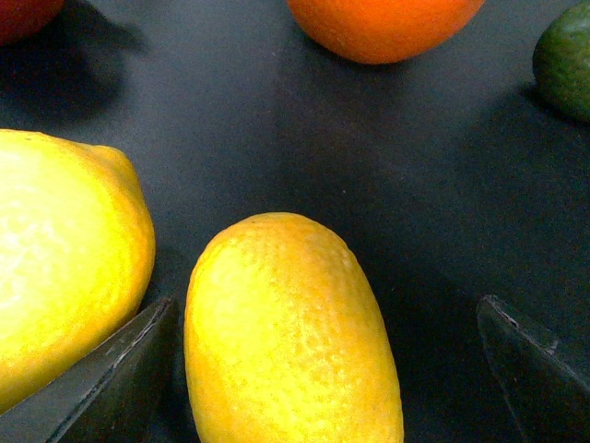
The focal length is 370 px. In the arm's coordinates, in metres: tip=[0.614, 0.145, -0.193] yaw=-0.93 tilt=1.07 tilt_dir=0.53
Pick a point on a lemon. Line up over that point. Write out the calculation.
Lemon: at (290, 331)
Where the gripper would land: (323, 308)
Gap right in the image: about -0.013 m
Gap up in the image: about -0.012 m
Image right, in the arm's axes = (cos(yaw), sin(yaw)) = (cos(-0.93), sin(-0.93)) = (0.598, -0.802)
Image up, in the arm's axes = (-sin(yaw), cos(yaw)) = (0.802, 0.598)
Move = gap right * image right + gap up * image up = -0.013 * (0.598, -0.802) + (-0.012) * (0.802, 0.598) = (-0.017, 0.003) m
New position = tip + move = (0.614, 0.145) + (-0.017, 0.003) = (0.597, 0.148) m
Distance to move = sqrt((-0.017)^2 + 0.003^2) = 0.017 m
Lined up to begin with (within 0.02 m)? 0.017 < 0.02, so yes
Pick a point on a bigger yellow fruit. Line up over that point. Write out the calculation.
Bigger yellow fruit: at (54, 268)
Where the gripper would land: (323, 308)
Gap right in the image: about -0.061 m
Gap up in the image: about -0.003 m
Image right, in the arm's axes = (cos(yaw), sin(yaw)) = (cos(-0.93), sin(-0.93)) = (0.598, -0.802)
Image up, in the arm's axes = (-sin(yaw), cos(yaw)) = (0.802, 0.598)
Move = gap right * image right + gap up * image up = -0.061 * (0.598, -0.802) + (-0.003) * (0.802, 0.598) = (-0.039, 0.047) m
New position = tip + move = (0.614, 0.145) + (-0.039, 0.047) = (0.575, 0.192) m
Distance to move = sqrt((-0.039)^2 + 0.047^2) = 0.061 m
Lined up to begin with (within 0.02 m)? 0.061 >= 0.02, so no
